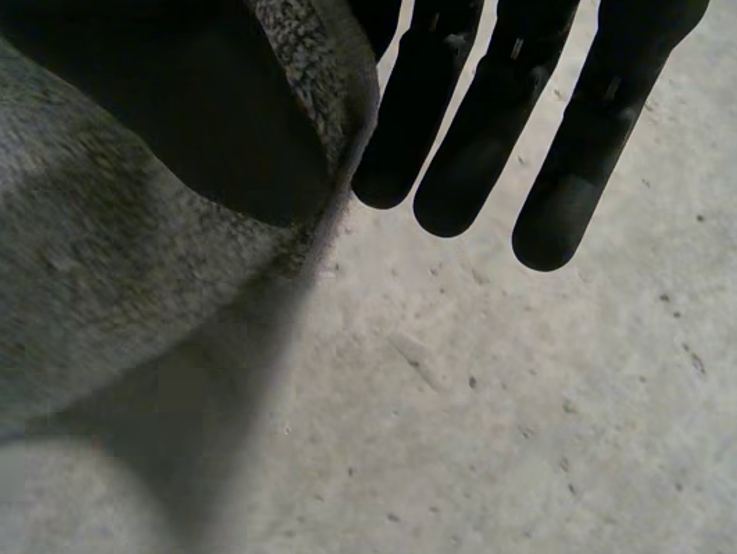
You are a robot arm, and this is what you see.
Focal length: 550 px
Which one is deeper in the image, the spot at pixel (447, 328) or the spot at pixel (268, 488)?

The spot at pixel (447, 328)

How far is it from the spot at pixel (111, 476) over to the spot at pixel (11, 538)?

3.3 inches

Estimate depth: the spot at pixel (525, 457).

21.5 inches

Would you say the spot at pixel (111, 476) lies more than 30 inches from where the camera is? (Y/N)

N

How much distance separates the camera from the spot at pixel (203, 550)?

18.4 inches

